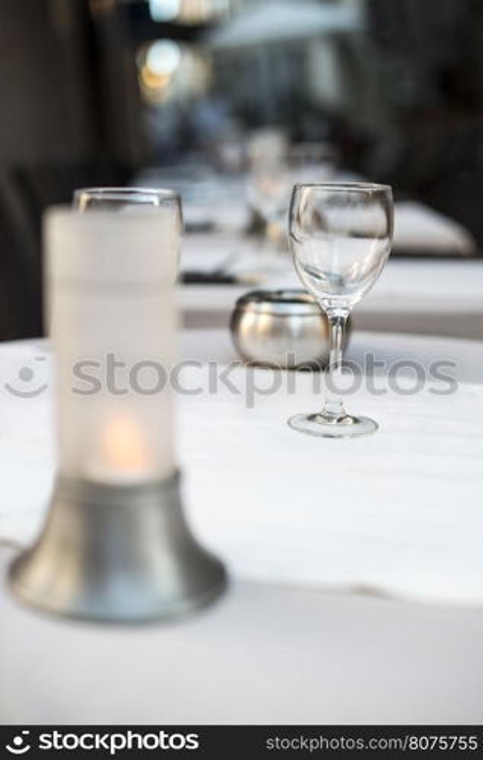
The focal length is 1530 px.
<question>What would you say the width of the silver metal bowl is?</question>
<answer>About 3.2 in across.</answer>
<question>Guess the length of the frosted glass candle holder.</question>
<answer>Roughly 7.9 in.</answer>
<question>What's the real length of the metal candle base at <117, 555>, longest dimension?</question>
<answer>Looks like 3.9 in.</answer>
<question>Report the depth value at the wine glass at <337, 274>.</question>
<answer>It's roughly 43.6 in from the lens.</answer>
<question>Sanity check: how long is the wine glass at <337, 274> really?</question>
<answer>I make the wine glass at <337, 274> about 7.1 in.</answer>
